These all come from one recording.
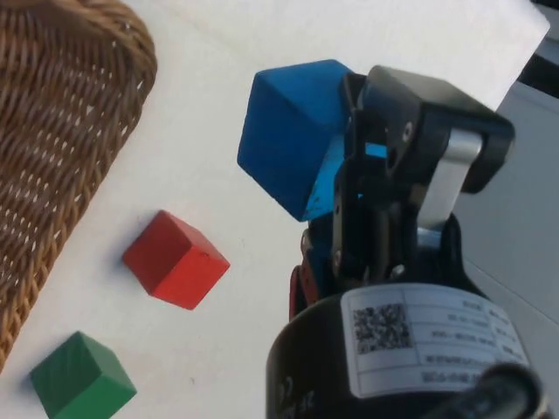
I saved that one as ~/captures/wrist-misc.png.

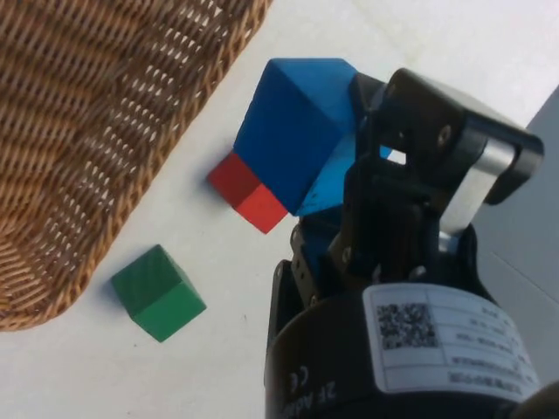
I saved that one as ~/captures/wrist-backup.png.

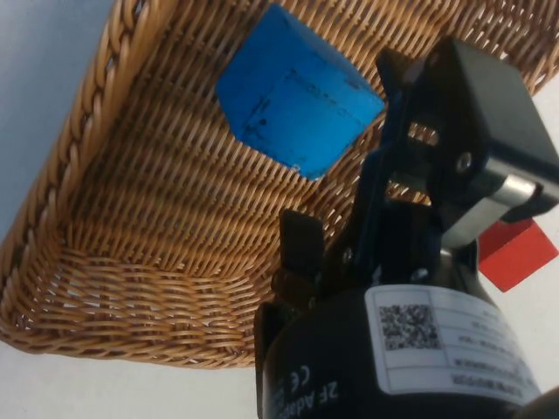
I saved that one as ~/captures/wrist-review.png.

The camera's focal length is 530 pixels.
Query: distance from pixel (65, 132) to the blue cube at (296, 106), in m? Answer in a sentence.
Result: Pixel (65, 132) and the blue cube at (296, 106) are 0.095 m apart.
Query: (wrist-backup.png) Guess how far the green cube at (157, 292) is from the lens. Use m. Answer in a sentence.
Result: Relative to the camera, the green cube at (157, 292) sits at a depth of 0.425 m.
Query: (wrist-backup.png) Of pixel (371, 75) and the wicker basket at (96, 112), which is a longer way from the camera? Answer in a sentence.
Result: Between pixel (371, 75) and the wicker basket at (96, 112), the greater distance from the camera belongs to pixel (371, 75).
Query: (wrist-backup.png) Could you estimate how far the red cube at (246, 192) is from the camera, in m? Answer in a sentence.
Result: The image puts the red cube at (246, 192) at a depth of 0.408 m.
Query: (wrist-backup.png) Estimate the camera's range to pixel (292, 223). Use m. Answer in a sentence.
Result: Relative to the camera, pixel (292, 223) sits at a depth of 0.535 m.
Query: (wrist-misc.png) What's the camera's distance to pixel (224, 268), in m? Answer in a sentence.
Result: The image puts pixel (224, 268) at a depth of 0.413 m.
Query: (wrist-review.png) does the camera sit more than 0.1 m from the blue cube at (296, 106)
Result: Yes.
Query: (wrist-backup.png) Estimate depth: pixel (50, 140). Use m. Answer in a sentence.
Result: The depth of pixel (50, 140) is 0.332 m.
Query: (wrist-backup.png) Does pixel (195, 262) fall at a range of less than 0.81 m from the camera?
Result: Yes.
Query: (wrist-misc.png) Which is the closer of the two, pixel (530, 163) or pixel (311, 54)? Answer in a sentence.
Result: Between pixel (530, 163) and pixel (311, 54), the one more in the foreground is pixel (311, 54).
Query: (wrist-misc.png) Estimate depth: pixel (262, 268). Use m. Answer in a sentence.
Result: The camera is separated from pixel (262, 268) by 0.528 m.
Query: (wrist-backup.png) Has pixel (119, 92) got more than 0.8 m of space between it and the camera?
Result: No.
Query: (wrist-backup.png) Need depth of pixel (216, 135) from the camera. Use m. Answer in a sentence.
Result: In camera coordinates, pixel (216, 135) has a depth of 0.417 m.
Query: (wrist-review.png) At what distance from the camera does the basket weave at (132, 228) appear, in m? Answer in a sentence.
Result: The range from the camera to the basket weave at (132, 228) is 0.310 m.
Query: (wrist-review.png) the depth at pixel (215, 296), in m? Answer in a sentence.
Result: Pixel (215, 296) is at a depth of 0.353 m.
